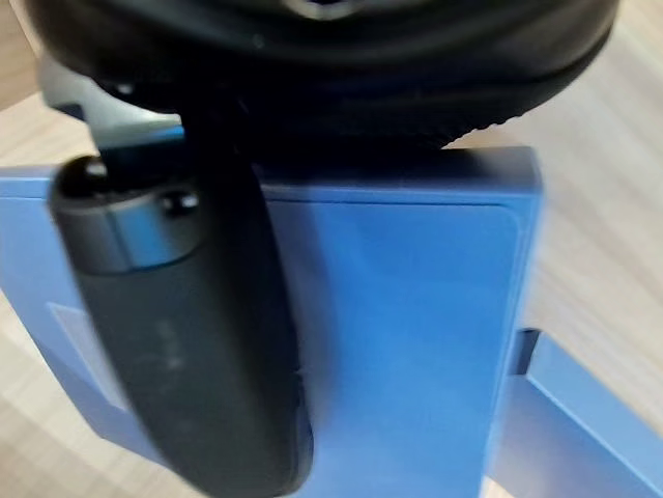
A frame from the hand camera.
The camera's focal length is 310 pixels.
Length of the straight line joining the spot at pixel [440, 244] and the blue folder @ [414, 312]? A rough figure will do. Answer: about 0.02m
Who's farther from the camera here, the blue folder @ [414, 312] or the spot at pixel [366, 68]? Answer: the blue folder @ [414, 312]
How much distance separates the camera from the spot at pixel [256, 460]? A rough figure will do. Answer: about 0.07m
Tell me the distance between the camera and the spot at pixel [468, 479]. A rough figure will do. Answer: about 0.09m
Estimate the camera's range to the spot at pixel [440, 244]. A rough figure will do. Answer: about 0.06m
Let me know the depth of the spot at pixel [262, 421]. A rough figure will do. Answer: about 0.07m
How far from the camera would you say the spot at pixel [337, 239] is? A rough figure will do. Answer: about 0.07m
